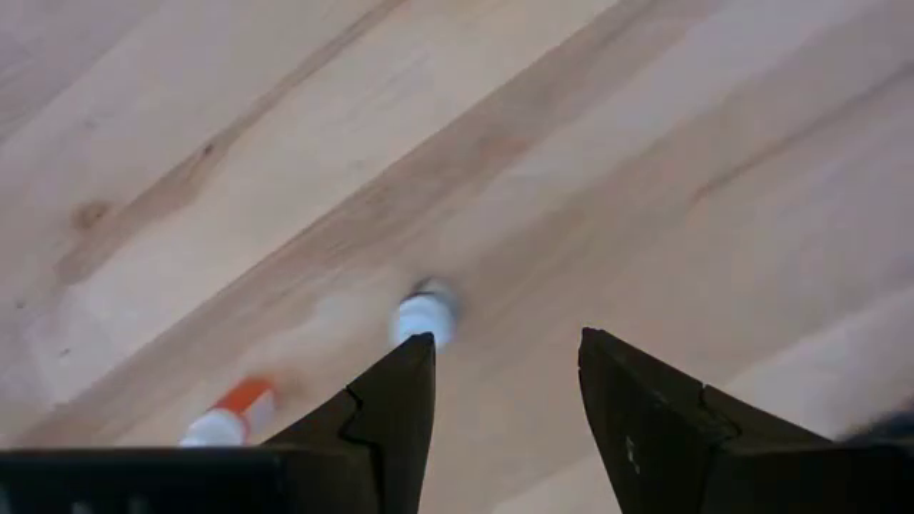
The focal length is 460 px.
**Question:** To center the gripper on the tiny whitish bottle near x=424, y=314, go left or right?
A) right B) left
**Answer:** B)

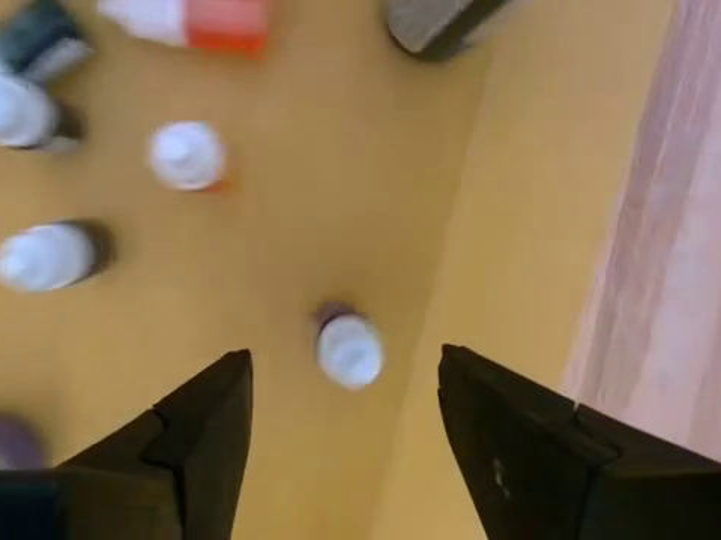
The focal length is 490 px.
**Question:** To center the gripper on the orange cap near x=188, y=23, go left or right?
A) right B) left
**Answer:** B)

